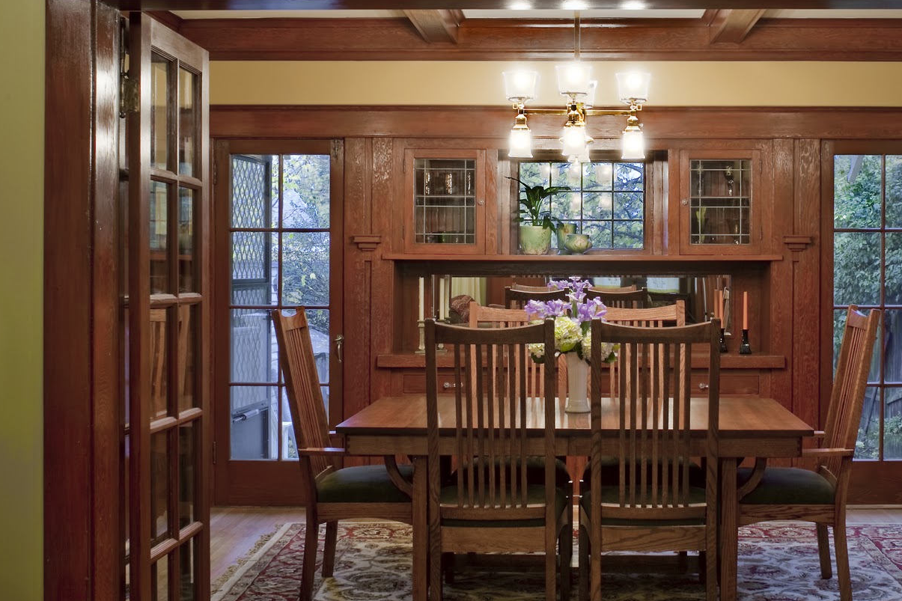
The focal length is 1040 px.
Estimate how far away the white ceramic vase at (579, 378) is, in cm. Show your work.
Opposite edges: (576, 352), (577, 413)
Actual span: about 23.7 cm
Span in pixels = sqrt((577 - 576)^2 + (413 - 352)^2) = 61 px
Depth = focal length * actual span / span in pixels = 1040 * 23.7 / 61 = 404.1 cm
